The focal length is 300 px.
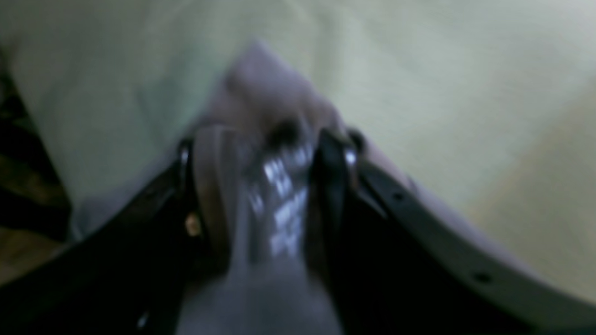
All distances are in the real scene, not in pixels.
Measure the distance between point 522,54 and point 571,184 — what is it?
7.9 cm

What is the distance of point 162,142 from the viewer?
0.618 ft

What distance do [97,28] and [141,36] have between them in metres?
0.043

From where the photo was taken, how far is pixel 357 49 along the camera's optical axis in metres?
0.196

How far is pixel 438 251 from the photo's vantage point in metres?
0.062

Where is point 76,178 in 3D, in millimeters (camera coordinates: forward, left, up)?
(191, 147, -8)

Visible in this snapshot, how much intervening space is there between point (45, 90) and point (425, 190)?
0.272 meters

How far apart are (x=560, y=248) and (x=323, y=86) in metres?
0.144

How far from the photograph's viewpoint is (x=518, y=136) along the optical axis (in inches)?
6.65

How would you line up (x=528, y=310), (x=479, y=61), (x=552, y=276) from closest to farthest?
(x=528, y=310) < (x=552, y=276) < (x=479, y=61)

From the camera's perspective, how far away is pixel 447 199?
16.1 centimetres

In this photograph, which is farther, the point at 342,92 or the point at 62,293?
the point at 342,92

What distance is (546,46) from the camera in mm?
186

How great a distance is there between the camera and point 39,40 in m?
0.231

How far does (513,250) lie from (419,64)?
0.112 meters

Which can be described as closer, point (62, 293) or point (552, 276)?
point (62, 293)

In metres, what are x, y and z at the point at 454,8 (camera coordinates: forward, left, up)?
(0.200, -0.098, 0.101)

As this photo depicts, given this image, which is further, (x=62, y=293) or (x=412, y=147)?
(x=412, y=147)

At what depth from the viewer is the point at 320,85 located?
0.189 metres

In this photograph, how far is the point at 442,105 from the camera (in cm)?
17.8

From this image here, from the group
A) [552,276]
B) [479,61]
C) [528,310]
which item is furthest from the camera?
[479,61]

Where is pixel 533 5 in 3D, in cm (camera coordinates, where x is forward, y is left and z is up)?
(19.6, -14.3, 9.9)

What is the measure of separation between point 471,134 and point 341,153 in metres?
0.115
